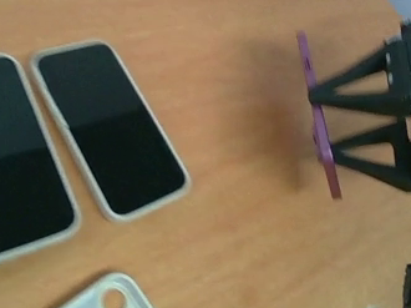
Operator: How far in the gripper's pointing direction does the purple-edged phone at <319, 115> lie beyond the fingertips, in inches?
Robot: Approximately 11 in.
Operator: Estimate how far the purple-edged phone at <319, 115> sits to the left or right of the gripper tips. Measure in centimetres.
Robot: 11 cm right.
